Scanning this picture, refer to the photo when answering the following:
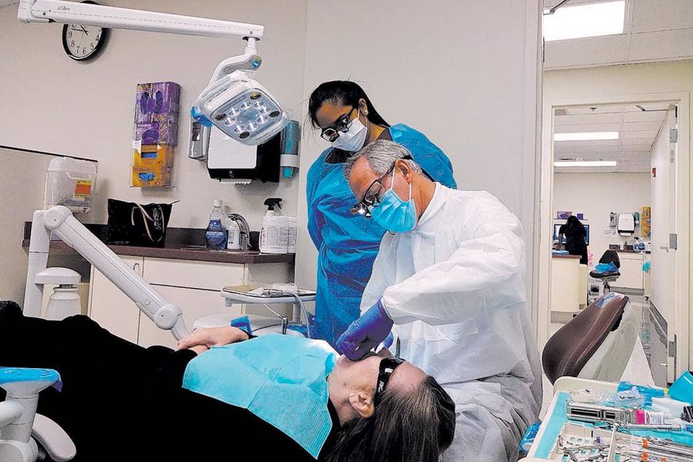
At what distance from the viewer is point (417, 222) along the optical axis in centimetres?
156

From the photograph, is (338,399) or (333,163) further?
(333,163)

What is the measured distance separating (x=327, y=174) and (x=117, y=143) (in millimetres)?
1724

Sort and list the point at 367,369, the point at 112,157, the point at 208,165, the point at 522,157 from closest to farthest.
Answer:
the point at 367,369 → the point at 522,157 → the point at 208,165 → the point at 112,157

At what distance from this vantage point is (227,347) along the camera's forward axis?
56.6 inches

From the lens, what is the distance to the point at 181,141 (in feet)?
10.2

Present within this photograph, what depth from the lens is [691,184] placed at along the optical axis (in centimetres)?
373

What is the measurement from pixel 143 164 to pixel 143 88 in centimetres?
45

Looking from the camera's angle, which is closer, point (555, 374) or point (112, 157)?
point (555, 374)

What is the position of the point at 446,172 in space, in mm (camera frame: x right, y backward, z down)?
(404, -2120, -235)

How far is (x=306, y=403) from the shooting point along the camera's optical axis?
1.22m

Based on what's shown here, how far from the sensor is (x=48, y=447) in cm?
105

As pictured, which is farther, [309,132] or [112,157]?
[112,157]

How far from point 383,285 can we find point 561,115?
460 centimetres

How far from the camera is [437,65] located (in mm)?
2314

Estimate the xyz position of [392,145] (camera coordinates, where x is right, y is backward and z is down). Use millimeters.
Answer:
(140, -1609, -260)

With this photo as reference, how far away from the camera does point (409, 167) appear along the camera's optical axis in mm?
1564

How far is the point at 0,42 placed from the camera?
378 centimetres

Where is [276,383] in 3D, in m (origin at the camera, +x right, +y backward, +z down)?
(-0.17, -1.26, 0.36)

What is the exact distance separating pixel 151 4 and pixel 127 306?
6.28 feet

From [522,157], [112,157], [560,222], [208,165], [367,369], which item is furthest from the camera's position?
[560,222]

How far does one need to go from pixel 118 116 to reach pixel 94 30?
1.98 ft

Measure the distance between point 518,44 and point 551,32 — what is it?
159 centimetres
